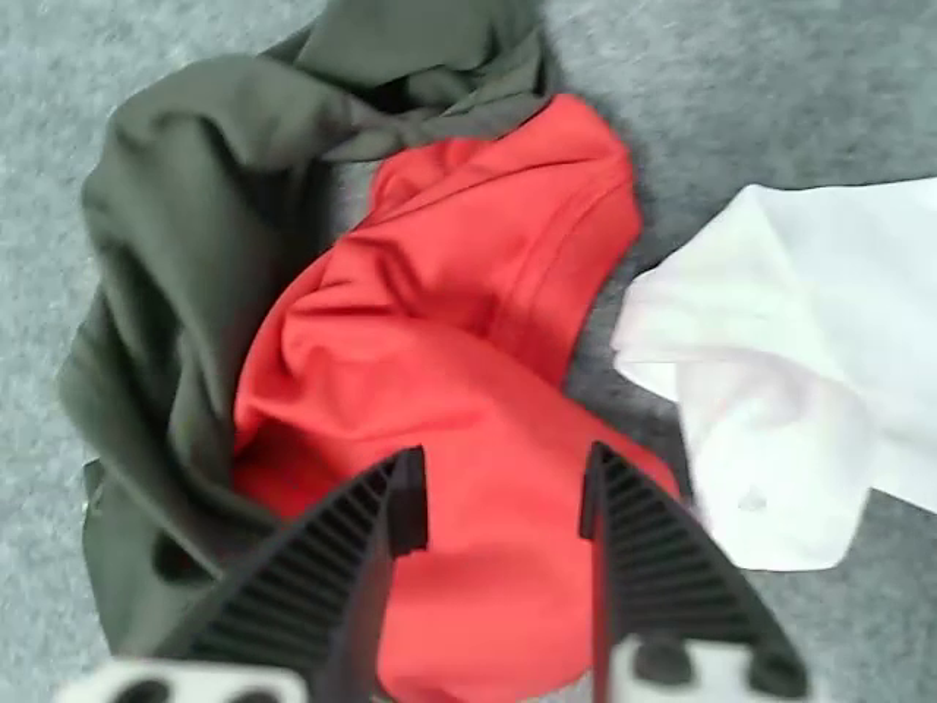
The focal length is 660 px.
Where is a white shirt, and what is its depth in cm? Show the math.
Position in the image: (791, 366)
Endpoints: (774, 189), (774, 570)
Size in the image = 570 - 189 = 381 px
Real size ≈ 11.3 cm
Distance from the camera = focal length * real size / size in the image = 660 * 11.3 / 381 = 19.6 cm
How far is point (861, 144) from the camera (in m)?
0.197
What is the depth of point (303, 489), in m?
0.222
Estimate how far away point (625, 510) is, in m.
0.106
